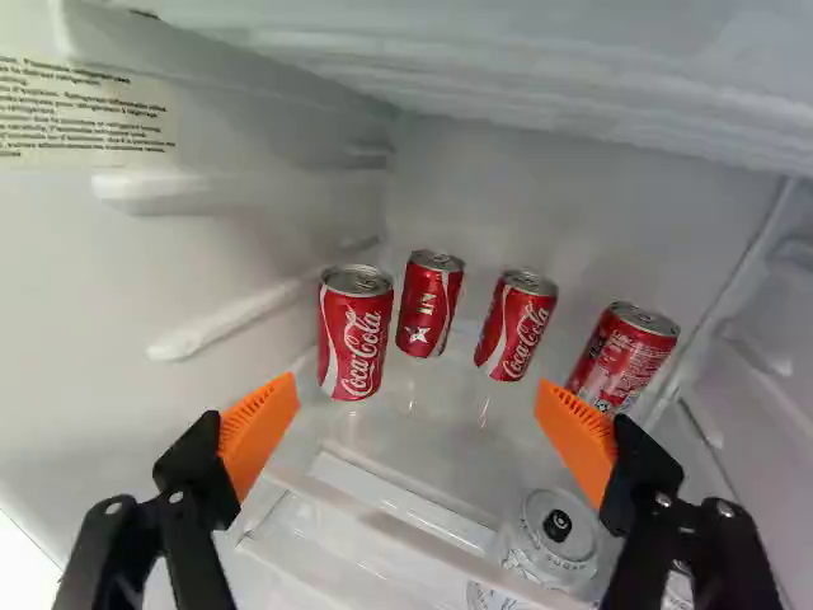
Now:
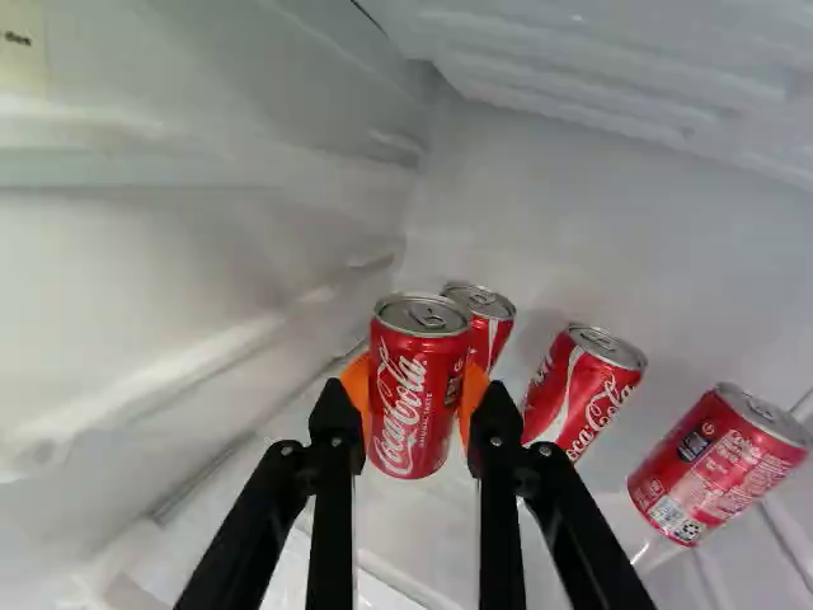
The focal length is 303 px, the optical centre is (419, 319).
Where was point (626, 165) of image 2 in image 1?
[541, 147]
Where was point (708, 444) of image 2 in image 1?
[602, 343]
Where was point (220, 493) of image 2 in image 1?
hidden
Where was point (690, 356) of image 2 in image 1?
[611, 289]
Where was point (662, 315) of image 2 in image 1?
[585, 260]
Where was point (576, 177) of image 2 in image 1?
[506, 160]
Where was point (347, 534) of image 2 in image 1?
on the gripper
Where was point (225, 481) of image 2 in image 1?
hidden
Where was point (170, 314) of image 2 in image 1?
[237, 276]
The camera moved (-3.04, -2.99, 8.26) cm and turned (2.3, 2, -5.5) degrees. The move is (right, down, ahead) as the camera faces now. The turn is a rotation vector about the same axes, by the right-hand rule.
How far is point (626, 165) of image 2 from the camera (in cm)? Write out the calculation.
Match in image 1: (541, 147)
Lens distortion: small
Corrected for the turn = (541, 147) rotated by (-2.3, -2, 5.5) degrees = (541, 176)
Parallax in x = 541 - 626 = -85 px
Pixels from centre = 541 - 419 = 122 px
Depth = (focal length × move right - pixels from centre × move ahead) / parallax = (303 × (-3.04) - 122 × 8.26) / (-85) = (-921.12 - 1007.72) / (-85) = -1928.84 / (-85) = 22.7 cm
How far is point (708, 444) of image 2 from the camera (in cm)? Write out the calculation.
Match in image 1: (602, 343)
Lens distortion: small
Corrected for the turn = (602, 343) rotated by (-2.3, -2, 5.5) degrees = (585, 371)
Parallax in x = 585 - 708 = -123 px
Pixels from centre = 585 - 419 = 166 px
Depth = (focal length × move right - pixels from centre × move ahead) / parallax = (303 × (-3.04) - 166 × 8.26) / (-123) = (-921.12 - 1371.16) / (-123) = -2292.28 / (-123) = 18.6 cm
